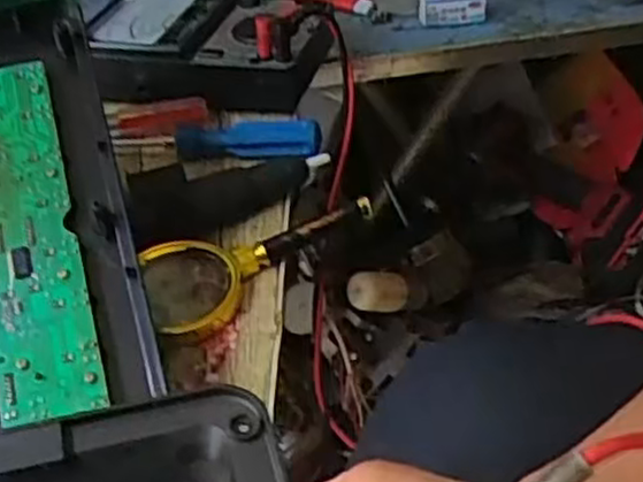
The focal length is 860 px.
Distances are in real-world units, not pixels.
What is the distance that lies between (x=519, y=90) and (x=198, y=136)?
1.891 feet

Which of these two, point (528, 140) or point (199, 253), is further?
point (528, 140)

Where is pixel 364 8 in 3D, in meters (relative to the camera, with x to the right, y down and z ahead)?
(0.035, -0.195, 0.722)

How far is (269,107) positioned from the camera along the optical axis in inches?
23.06

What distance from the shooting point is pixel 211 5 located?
63.1cm

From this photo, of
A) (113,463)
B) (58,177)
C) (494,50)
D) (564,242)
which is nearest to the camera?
(113,463)

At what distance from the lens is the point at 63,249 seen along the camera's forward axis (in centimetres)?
41.1

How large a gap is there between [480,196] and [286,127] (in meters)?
0.508

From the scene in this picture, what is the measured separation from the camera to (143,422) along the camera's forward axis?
344 mm

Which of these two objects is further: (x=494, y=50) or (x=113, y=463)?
(x=494, y=50)

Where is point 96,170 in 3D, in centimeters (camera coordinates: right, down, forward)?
(-11.5, -3.6, 43.4)

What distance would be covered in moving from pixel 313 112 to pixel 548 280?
1.022 feet

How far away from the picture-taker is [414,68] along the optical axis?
690 millimetres

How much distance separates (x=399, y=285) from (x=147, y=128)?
335 mm

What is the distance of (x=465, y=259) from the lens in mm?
958

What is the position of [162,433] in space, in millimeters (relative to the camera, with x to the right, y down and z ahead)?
(-64, 77, 342)

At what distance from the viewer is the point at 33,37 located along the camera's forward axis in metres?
0.468

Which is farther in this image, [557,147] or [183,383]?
[557,147]

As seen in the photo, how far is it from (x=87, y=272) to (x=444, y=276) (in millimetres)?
571

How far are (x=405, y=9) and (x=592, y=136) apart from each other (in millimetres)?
397

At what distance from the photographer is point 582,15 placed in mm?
718

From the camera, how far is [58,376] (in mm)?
381

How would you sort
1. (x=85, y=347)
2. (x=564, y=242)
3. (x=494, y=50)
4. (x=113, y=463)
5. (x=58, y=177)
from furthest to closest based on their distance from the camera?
(x=564, y=242), (x=494, y=50), (x=58, y=177), (x=85, y=347), (x=113, y=463)
